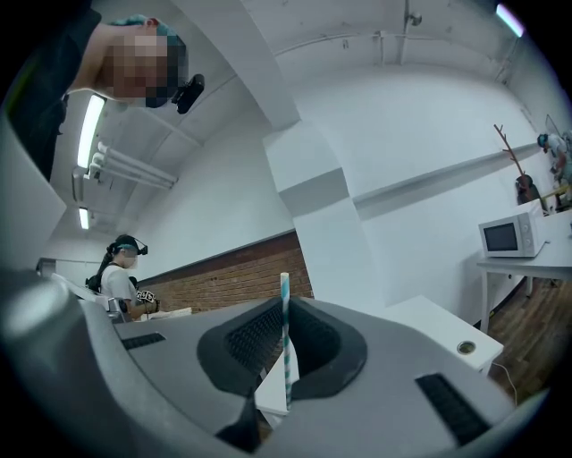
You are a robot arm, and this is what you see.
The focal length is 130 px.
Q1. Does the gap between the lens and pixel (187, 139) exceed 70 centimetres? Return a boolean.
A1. True

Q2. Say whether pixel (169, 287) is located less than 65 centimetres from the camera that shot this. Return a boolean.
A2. False

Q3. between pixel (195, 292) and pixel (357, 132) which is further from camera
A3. Pixel (195, 292)

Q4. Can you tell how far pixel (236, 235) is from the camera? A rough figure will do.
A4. 110 centimetres

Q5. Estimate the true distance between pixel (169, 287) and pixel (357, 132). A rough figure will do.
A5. 299 centimetres

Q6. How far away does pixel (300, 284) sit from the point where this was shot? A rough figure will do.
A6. 99 centimetres

